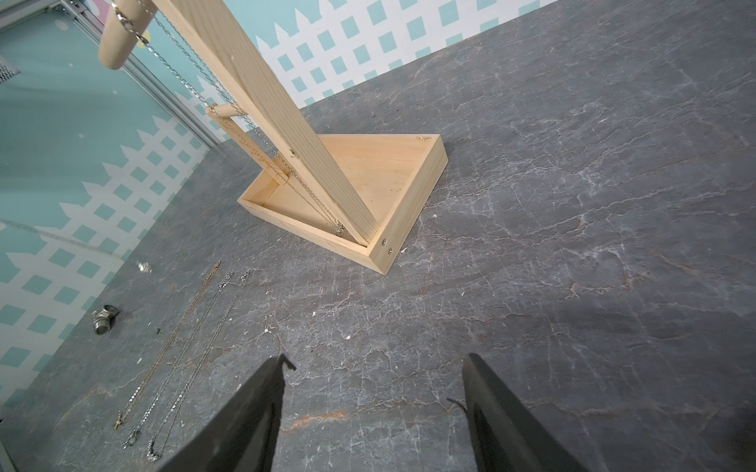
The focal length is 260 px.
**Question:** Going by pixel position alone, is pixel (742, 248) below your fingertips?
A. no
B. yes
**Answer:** A

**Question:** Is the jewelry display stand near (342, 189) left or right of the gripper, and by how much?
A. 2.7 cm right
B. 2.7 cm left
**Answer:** B

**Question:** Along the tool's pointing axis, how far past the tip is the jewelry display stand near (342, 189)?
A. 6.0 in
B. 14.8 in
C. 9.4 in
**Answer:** A

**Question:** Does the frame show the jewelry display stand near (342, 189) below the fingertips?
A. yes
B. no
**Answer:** B

